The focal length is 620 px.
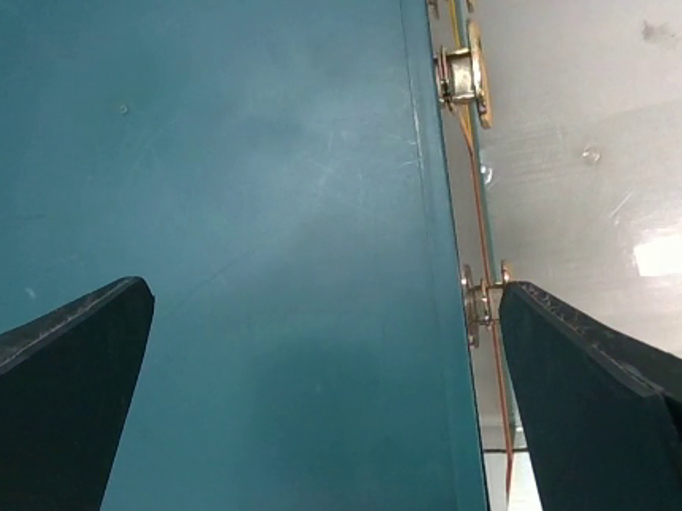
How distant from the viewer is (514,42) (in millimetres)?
410

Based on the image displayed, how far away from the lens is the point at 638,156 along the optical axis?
38.3 centimetres

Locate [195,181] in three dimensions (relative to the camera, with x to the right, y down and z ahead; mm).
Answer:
(-50, -25, 211)

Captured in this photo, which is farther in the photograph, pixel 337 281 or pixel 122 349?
pixel 337 281

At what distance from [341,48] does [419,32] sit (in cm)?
2.6

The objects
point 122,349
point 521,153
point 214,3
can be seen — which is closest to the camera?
point 122,349

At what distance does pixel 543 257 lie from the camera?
396mm

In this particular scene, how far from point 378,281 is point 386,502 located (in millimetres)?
64

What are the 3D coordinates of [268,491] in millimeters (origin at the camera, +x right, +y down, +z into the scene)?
(-22, 72, 194)

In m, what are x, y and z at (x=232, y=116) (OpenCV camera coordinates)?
(-0.037, -0.047, 0.209)

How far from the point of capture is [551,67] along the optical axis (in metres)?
0.40

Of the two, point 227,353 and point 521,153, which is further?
point 521,153

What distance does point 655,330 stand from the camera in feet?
1.23

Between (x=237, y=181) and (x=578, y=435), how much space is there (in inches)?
5.45

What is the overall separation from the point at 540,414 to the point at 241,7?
165 mm

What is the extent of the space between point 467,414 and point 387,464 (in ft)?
0.09

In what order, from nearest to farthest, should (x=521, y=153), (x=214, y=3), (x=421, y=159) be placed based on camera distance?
(x=421, y=159) → (x=214, y=3) → (x=521, y=153)

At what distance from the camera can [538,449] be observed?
123mm

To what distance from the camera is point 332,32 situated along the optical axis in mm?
201

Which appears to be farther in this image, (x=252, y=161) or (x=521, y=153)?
(x=521, y=153)

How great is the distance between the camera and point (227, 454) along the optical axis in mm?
199

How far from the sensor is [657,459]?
77 millimetres

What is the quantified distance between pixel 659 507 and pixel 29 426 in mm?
89
